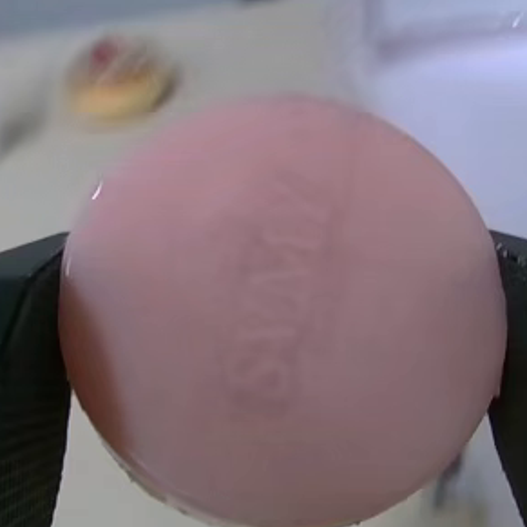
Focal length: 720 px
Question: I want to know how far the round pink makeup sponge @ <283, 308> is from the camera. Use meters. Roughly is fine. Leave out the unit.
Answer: 0.08

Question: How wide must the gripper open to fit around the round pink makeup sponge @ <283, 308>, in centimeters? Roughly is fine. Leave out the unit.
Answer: 5

